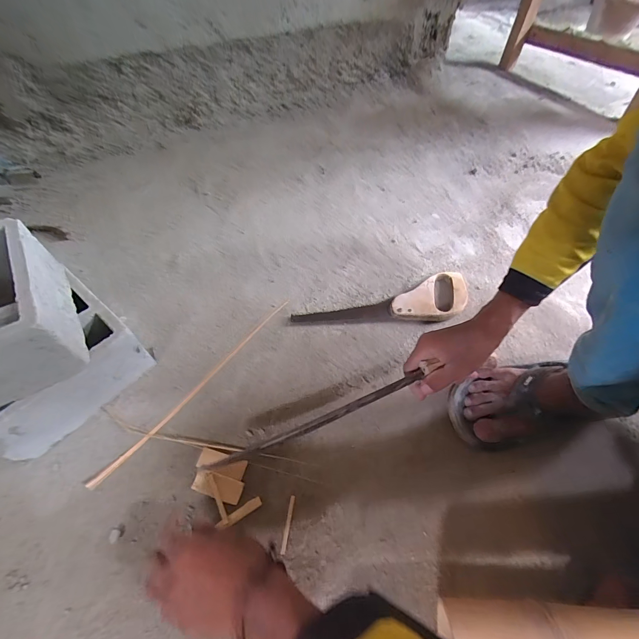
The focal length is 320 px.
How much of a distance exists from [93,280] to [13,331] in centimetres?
32.0

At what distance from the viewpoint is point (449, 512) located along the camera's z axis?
41.0cm

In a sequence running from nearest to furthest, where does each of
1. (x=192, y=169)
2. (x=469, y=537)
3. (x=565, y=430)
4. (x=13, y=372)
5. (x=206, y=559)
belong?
(x=206, y=559) → (x=13, y=372) → (x=469, y=537) → (x=565, y=430) → (x=192, y=169)

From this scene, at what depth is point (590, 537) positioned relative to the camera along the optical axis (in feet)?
1.402

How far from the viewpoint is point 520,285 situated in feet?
1.286

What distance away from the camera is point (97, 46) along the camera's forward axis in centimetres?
80.4

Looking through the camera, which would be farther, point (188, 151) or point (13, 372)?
point (188, 151)

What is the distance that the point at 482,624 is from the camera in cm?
28.8

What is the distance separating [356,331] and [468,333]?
202 millimetres

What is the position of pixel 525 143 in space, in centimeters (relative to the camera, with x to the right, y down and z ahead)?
(59.6, -51.0, 92.6)

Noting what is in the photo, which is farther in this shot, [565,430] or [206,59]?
[206,59]

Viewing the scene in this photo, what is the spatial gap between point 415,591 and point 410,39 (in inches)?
58.24

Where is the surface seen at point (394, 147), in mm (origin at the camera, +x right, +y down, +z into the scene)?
(223, -509, 950)

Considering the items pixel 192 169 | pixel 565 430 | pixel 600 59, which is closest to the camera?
pixel 565 430

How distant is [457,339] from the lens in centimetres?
40.5

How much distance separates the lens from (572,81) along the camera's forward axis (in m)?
1.197

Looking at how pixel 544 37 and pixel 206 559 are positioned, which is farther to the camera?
pixel 544 37

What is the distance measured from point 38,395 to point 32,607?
231mm

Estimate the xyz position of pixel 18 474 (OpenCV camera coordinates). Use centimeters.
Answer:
(-40.0, 20.6, 42.6)

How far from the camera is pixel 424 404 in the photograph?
0.471 meters

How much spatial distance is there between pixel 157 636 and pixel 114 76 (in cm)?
108.5

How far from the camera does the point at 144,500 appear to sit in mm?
418

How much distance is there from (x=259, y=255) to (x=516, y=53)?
1344 millimetres
